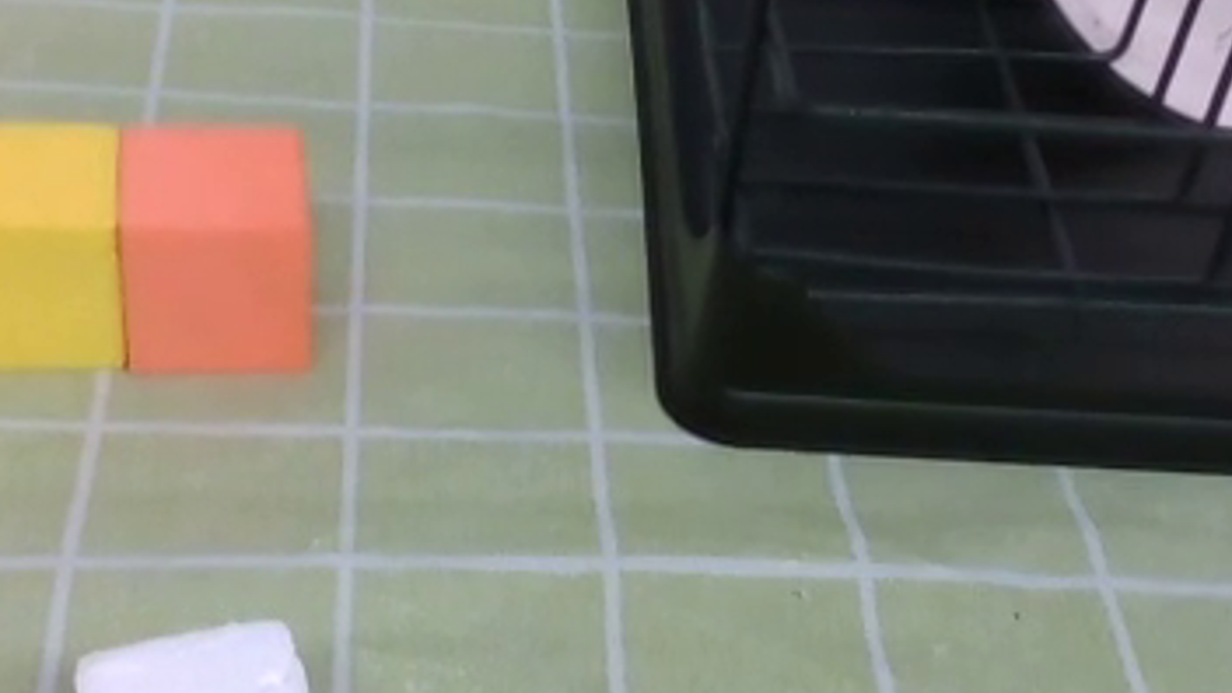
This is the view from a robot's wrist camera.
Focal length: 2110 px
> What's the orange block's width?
3.6 cm or so.
